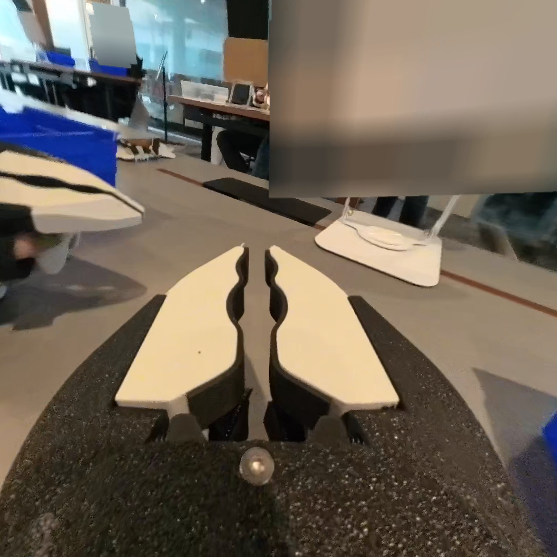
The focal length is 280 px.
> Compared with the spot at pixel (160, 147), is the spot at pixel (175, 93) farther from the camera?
Yes.
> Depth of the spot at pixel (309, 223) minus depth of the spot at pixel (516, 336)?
~17.2 cm.
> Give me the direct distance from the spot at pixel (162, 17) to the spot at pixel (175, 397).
~602.1 cm.
